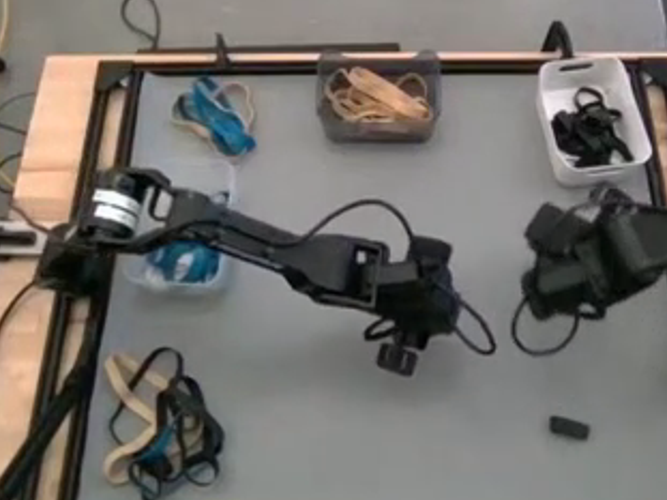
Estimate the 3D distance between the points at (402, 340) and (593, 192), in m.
0.32
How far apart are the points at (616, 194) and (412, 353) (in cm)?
33.1
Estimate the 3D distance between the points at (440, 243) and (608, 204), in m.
0.22
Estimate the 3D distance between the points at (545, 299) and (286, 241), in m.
0.29
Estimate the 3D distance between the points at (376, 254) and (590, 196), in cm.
28.8
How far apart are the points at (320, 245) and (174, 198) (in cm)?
17.2
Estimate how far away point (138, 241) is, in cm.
69.0
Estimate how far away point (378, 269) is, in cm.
80.8
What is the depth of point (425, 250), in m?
0.93
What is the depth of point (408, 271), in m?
0.78
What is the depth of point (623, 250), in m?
0.70
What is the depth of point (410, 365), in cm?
88.6
